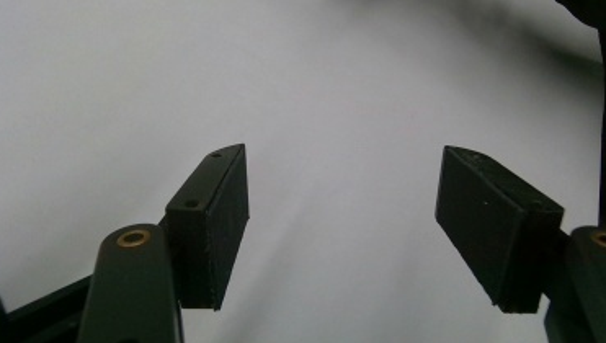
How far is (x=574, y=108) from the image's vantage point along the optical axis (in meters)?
0.274

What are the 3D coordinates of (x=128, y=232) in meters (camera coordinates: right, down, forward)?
(-0.034, 0.012, 0.070)

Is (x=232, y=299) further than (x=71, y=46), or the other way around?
(x=71, y=46)

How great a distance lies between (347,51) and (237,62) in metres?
0.079

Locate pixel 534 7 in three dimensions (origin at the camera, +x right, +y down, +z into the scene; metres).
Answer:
(0.223, -0.158, 0.332)

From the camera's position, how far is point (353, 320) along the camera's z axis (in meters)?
0.166

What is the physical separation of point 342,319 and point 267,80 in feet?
0.471

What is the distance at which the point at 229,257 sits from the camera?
0.282 feet

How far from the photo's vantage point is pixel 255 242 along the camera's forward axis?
0.568 feet

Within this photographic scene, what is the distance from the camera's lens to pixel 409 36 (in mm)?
271

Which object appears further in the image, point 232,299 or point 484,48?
point 484,48

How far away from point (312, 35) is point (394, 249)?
0.515ft

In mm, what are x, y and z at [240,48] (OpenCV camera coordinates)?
(-40, -80, 229)

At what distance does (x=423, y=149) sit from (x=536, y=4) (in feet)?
0.787

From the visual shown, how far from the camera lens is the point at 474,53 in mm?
279

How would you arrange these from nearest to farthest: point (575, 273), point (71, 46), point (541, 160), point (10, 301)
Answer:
1. point (575, 273)
2. point (10, 301)
3. point (71, 46)
4. point (541, 160)

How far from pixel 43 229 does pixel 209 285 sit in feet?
0.410

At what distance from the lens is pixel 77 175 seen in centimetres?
16.9

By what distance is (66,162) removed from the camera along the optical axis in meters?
0.171

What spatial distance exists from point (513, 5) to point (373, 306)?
1.035ft

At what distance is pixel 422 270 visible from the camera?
0.606ft

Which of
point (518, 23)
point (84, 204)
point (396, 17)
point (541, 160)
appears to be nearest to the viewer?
point (84, 204)

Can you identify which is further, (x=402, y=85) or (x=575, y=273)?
(x=402, y=85)
